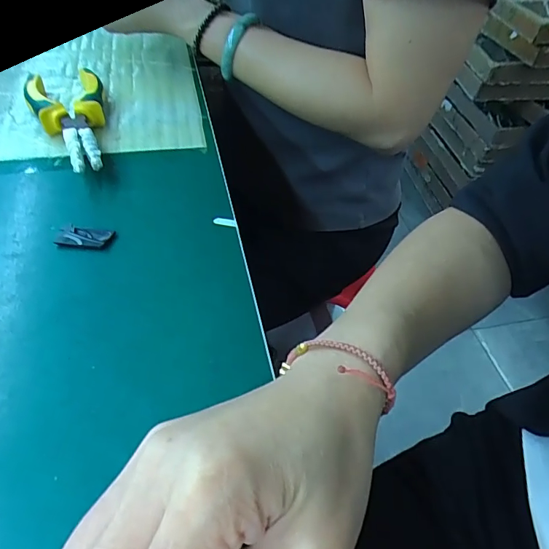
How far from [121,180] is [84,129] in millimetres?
53

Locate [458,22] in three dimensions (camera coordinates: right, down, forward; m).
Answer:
(0.147, -0.201, 0.362)

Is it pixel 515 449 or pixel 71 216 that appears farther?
pixel 515 449

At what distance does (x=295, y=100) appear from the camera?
43.2 centimetres

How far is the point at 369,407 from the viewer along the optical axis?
176 mm

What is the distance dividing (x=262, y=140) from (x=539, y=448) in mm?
410

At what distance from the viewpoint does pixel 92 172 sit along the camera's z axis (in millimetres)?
327

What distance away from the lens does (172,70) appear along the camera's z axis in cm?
46.6

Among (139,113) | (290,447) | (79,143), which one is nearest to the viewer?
(290,447)

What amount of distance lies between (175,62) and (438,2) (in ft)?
0.88

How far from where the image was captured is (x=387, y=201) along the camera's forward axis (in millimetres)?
577

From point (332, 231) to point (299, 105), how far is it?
0.588ft

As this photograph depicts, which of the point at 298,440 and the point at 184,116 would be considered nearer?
the point at 298,440

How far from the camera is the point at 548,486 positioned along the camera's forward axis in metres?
0.31

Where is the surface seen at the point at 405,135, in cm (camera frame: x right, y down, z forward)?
(12.3, -13.1, 42.5)

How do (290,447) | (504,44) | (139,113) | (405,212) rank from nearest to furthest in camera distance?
1. (290,447)
2. (139,113)
3. (504,44)
4. (405,212)

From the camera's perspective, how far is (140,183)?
33.7cm

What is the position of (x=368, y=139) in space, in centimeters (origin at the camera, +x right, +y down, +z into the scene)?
(9.1, -13.1, 43.8)

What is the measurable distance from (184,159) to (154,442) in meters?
0.27

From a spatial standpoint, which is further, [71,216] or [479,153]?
[479,153]

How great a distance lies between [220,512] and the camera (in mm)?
122

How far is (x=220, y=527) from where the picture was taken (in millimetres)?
122

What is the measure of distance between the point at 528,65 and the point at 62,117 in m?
1.09
